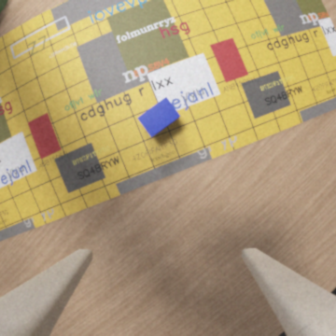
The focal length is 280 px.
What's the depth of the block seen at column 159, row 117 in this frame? Around 22.4 cm
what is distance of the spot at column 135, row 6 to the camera Around 24.1 cm
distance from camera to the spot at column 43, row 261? Around 27.2 cm
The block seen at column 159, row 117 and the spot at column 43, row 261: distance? Around 19.6 cm
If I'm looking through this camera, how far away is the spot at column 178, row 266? Around 27.3 cm
